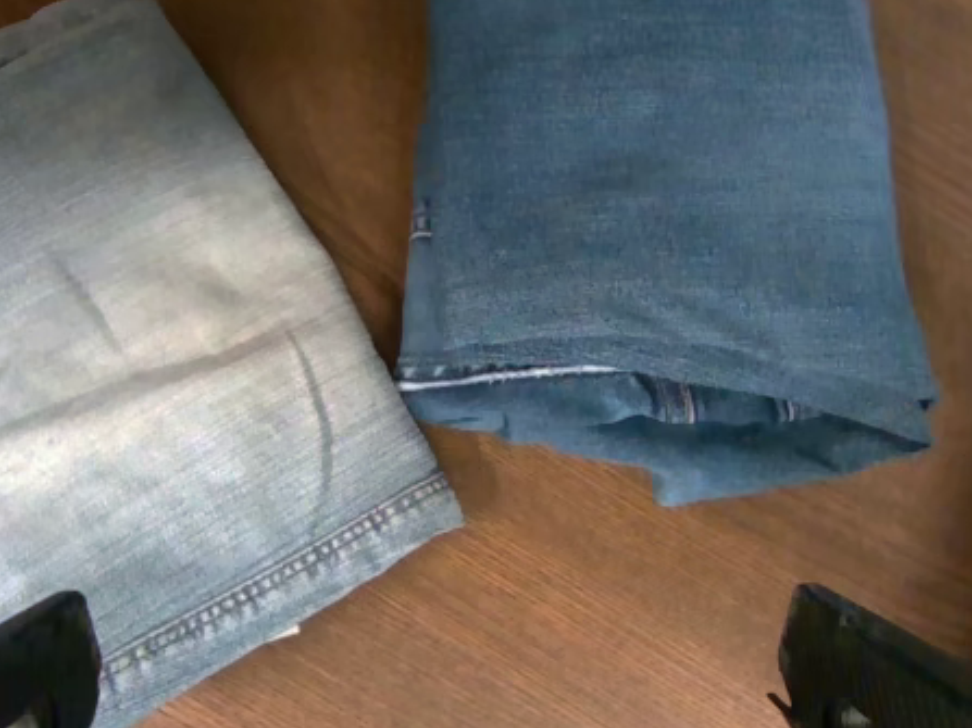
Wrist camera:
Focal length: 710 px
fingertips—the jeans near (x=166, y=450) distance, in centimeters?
17.9 cm.

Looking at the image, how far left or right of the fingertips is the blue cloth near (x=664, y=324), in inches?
Right: 2.9 in.

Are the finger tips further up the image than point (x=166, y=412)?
No.

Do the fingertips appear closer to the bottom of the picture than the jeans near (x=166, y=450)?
Yes.

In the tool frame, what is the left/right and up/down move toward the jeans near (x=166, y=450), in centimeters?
Left: 9.7 cm and down: 5.9 cm.

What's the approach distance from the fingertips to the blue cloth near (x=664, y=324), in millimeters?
154 mm.

